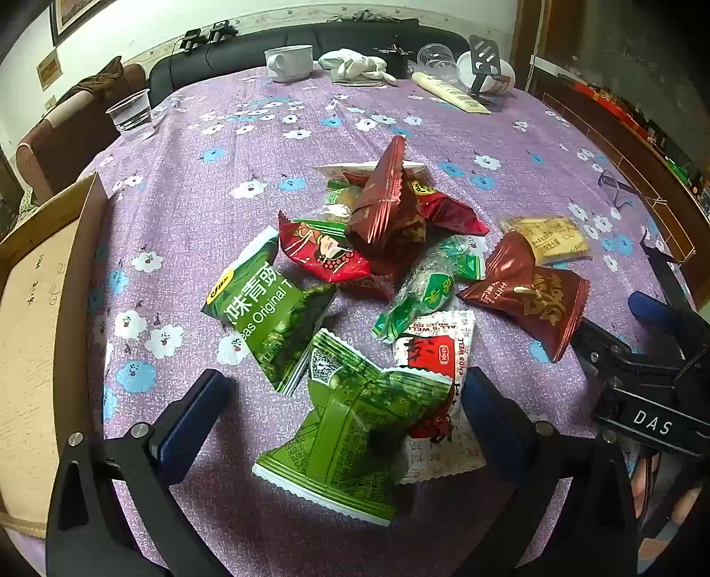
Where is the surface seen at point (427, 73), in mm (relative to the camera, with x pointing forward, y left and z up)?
(374, -160, 413)

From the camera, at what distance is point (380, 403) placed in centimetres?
8.4

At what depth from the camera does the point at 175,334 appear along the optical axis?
115mm

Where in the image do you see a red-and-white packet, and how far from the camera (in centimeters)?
(432,355), 10.3 centimeters

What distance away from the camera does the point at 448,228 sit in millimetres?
138

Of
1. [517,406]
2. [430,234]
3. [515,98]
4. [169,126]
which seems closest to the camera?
[517,406]

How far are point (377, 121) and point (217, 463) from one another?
0.964 feet

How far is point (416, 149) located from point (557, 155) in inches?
8.49

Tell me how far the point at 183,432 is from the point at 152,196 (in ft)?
0.616

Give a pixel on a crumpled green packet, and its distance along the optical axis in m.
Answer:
(355,435), 0.077 m

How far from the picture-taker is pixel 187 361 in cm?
10.9

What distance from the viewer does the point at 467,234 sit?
14.6 centimetres

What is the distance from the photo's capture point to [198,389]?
8.5 cm

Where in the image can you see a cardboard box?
(35, 310)

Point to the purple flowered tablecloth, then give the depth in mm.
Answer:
(221, 187), 179 mm

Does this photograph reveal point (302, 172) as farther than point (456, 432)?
Yes

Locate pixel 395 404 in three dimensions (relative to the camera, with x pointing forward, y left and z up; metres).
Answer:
(0.084, -0.017, -0.037)

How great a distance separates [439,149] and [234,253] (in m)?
0.191

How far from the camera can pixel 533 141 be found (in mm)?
242

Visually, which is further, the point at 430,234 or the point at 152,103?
the point at 152,103

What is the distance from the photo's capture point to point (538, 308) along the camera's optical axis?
0.100 metres
